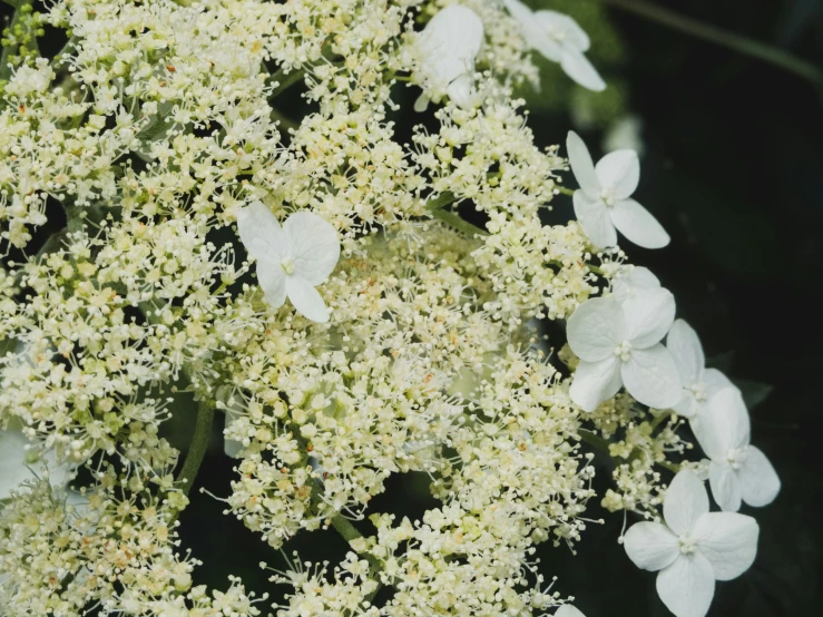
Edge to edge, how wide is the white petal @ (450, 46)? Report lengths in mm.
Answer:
Around 12 mm, I'd say.
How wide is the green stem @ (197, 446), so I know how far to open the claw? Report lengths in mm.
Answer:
Somewhere near 3 mm.
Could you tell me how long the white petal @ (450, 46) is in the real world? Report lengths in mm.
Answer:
19 mm end to end.
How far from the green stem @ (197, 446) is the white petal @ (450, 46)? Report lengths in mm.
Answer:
Best guess: 101 mm.
